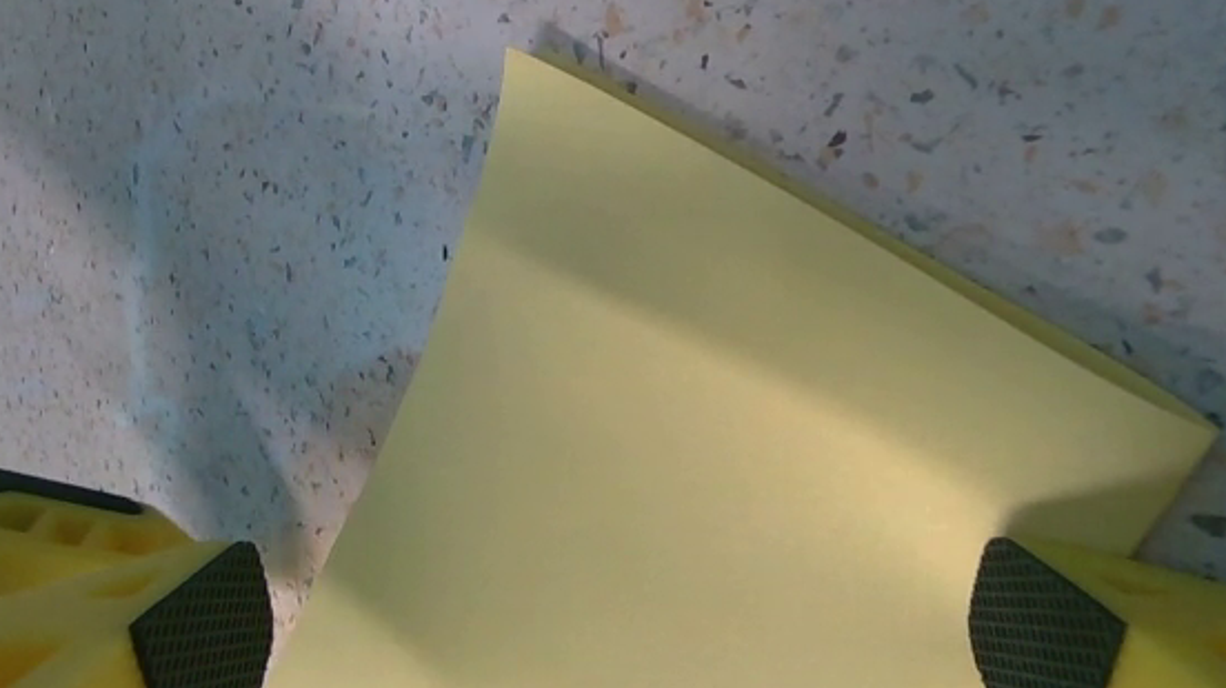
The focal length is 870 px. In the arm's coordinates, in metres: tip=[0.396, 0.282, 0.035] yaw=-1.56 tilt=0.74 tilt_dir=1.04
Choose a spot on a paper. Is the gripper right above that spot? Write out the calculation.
Paper: pixel (740, 476)
Spot straight below the gripper: (740, 512)
Offset right in the picture ≈ 0.000 m
Offset up in the picture ≈ 0.005 m
Picture right, in the arm's axes = (cos(yaw), sin(yaw)) = (cos(-1.56), sin(-1.56)) = (0.011, -1.000)
Picture up, in the arm's axes = (-sin(yaw), cos(yaw)) = (1.000, 0.011)
Move = offset right * picture right + offset up * picture up = 0.000 * (0.011, -1.000) + 0.005 * (1.000, 0.011) = (0.005, 0.000) m
Goal = tip + move = (0.396, 0.282) + (0.005, 0.000) = (0.401, 0.282) m
Length of the move = sqrt(0.005^2 + 0.000^2) = 0.005 m
Lined up (within 0.02 m)? 0.005 < 0.02, so yes
